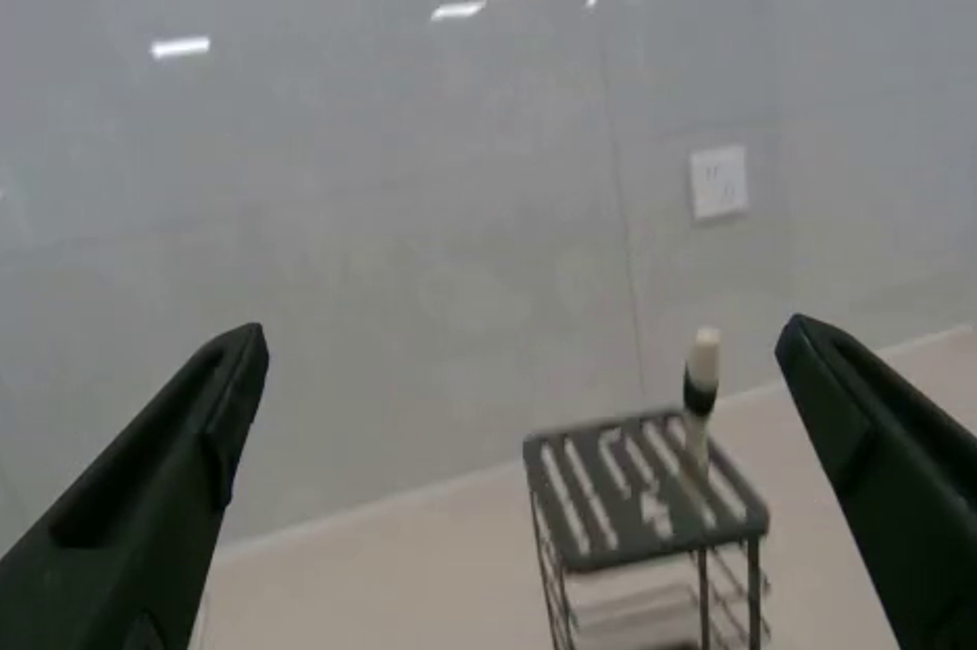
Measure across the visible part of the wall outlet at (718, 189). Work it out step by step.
Real size: about 8.8 cm
Edge pixels: (716, 151), (721, 216)
Size in pixels = sqrt((721 - 716)^2 + (216 - 151)^2) = 65 px
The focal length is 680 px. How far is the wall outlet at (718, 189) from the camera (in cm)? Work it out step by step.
Distance from the camera = focal length * real size / size in pixels = 680 * 8.8 / 65 = 92.1 cm
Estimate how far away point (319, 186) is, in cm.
79.0
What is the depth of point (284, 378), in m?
0.82
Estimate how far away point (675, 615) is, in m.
0.60
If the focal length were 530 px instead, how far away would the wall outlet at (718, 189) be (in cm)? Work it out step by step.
Distance from the camera = focal length * real size / size in pixels = 530 * 8.8 / 65 = 71.8 cm
